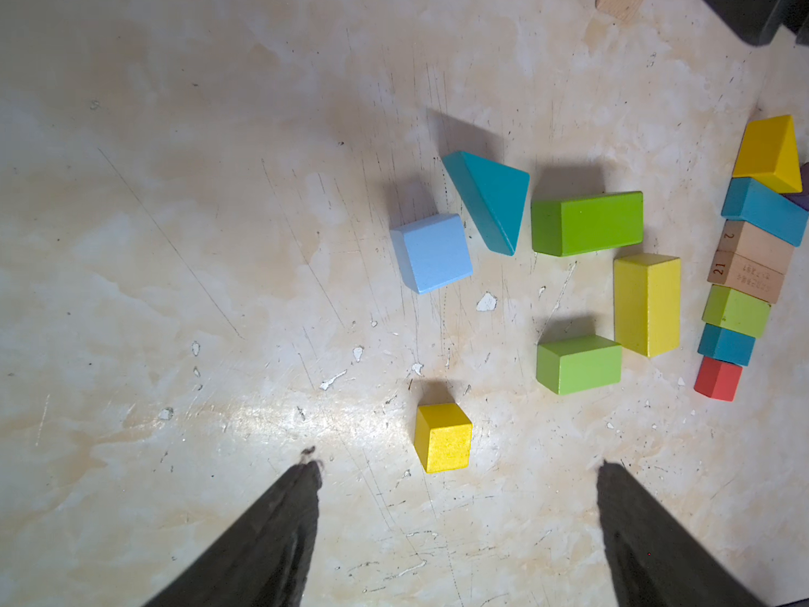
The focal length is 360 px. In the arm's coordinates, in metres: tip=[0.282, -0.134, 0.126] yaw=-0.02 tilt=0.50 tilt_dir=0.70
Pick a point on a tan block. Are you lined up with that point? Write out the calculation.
Tan block: pixel (746, 240)
Going straight down, the gripper lands at: (370, 348)
Error right in the picture ~ 0.293 m
Error up in the picture ~ 0.051 m
Picture right, in the arm's axes = (cos(yaw), sin(yaw)) = (cos(-0.02), sin(-0.02)) = (1.000, -0.020)
Picture up, in the arm's axes = (-sin(yaw), cos(yaw)) = (0.020, 1.000)
Move = error right * picture right + error up * picture up = 0.293 * (1.000, -0.020) + 0.051 * (0.020, 1.000) = (0.294, 0.045) m
New position = tip + move = (0.282, -0.134) + (0.294, 0.045) = (0.576, -0.089) m
Length of the move = sqrt(0.294**2 + 0.045**2) = 0.297 m
Lined up (within 0.02 m)? 0.297 >= 0.02, so no
